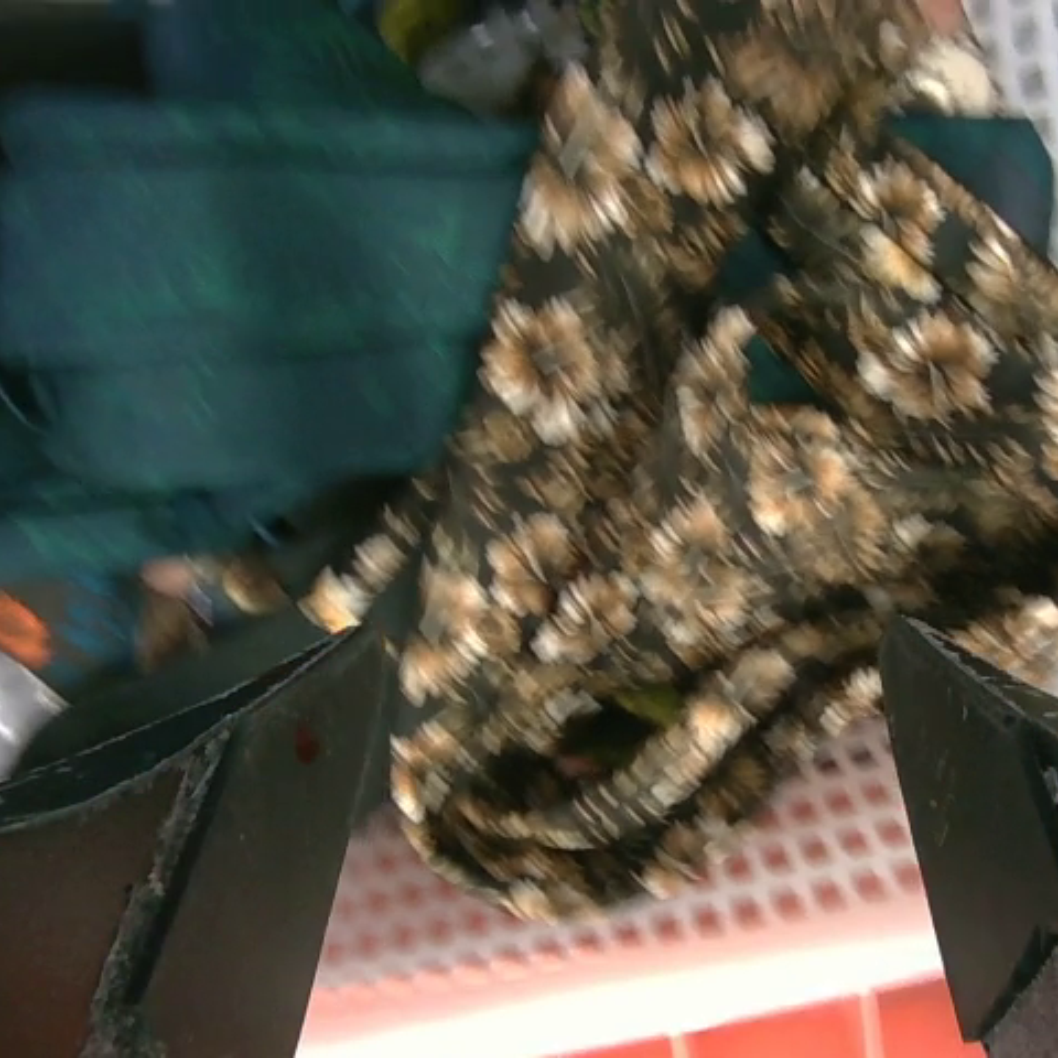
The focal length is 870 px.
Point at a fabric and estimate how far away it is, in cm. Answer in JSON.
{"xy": [624, 527], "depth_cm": 18.4}
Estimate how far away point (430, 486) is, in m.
0.18
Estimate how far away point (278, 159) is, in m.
0.15
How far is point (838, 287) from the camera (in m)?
0.17
